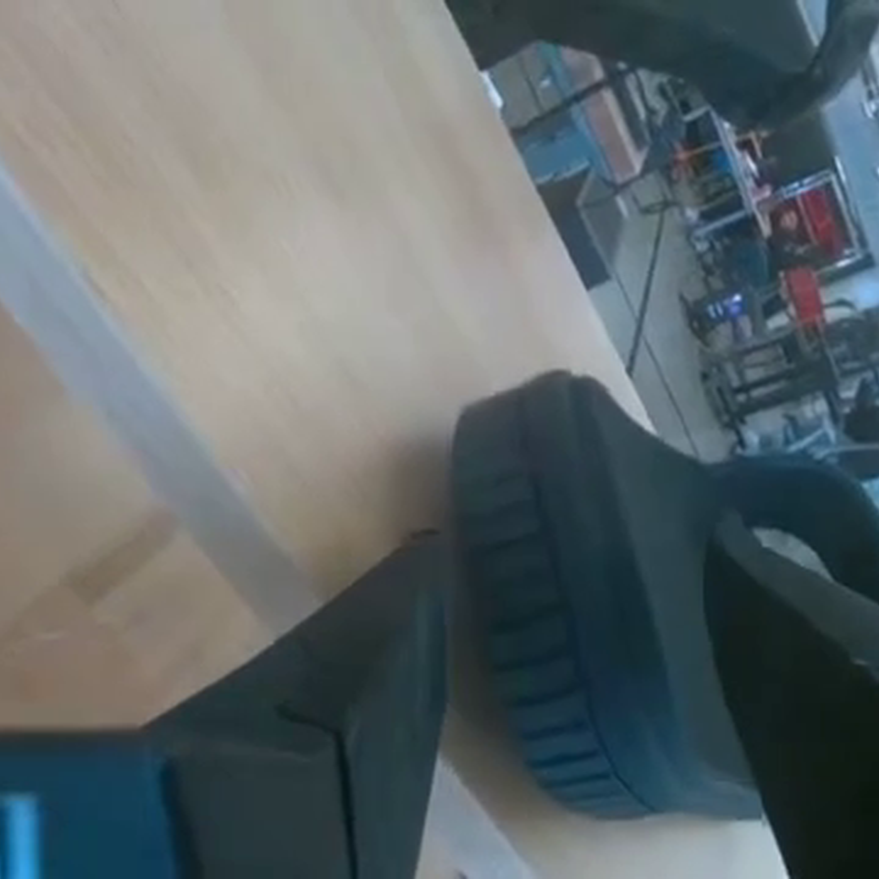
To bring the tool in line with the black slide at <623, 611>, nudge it right.
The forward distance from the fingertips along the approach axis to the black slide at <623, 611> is 0.01 m.
